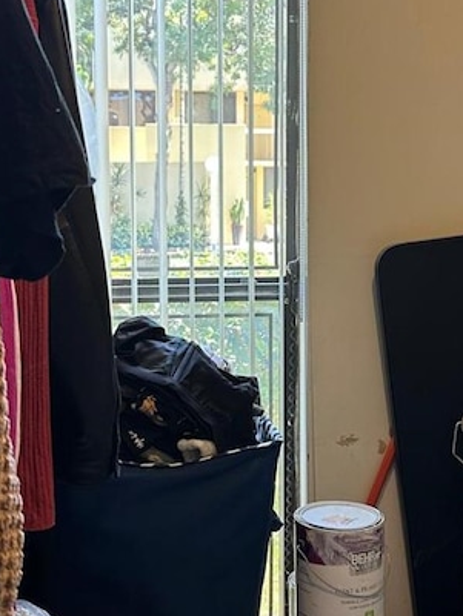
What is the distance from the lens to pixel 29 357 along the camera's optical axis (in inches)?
44.1

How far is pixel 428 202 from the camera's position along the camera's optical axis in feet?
6.02

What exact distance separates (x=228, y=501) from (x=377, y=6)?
3.39 feet

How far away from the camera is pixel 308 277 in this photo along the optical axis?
1815mm

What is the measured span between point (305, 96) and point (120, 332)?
1.99 feet

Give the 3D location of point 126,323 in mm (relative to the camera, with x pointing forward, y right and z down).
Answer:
(1686, -198, 27)

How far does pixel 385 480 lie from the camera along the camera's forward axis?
1871 mm

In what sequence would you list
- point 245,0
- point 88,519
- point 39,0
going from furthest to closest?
1. point 245,0
2. point 88,519
3. point 39,0

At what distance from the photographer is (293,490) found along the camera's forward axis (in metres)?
1.90

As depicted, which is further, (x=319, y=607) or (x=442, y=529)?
(x=442, y=529)

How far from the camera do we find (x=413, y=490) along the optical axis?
72.4 inches

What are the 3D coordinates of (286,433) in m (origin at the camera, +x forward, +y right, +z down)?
(1.88, 0.12, 0.26)

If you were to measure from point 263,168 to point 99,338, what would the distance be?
2.34 ft

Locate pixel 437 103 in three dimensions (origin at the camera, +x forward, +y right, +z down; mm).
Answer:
(1814, 436, -433)

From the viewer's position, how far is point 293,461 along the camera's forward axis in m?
1.89

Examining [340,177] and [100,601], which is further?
[340,177]

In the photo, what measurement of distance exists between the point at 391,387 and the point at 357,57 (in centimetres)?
69

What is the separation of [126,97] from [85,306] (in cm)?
68

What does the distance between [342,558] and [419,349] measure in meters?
0.50

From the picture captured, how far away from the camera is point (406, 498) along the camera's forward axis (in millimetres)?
1841

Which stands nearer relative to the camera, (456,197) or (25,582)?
(25,582)

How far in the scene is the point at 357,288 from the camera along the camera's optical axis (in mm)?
1835

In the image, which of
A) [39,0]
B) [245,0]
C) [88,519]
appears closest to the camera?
[39,0]
